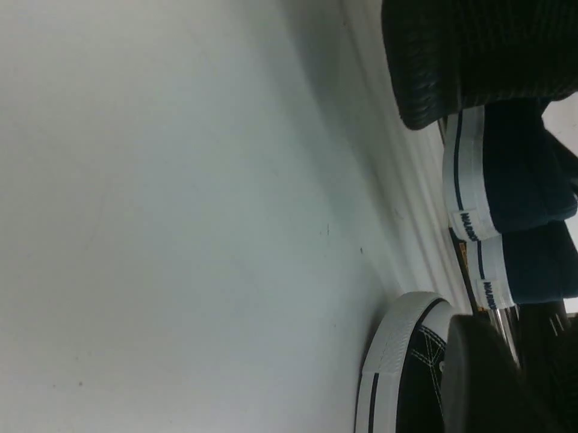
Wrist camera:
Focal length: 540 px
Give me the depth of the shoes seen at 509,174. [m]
About 0.342 meters.
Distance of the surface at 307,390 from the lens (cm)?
Roughly 30.8 centimeters from the viewpoint.
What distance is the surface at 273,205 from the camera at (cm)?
The surface at 273,205 sits about 29.8 centimeters away.
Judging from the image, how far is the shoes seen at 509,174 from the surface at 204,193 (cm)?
Approximately 20.4 centimeters.
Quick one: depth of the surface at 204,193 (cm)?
About 24.4 centimeters.
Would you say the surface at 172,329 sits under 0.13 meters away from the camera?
no
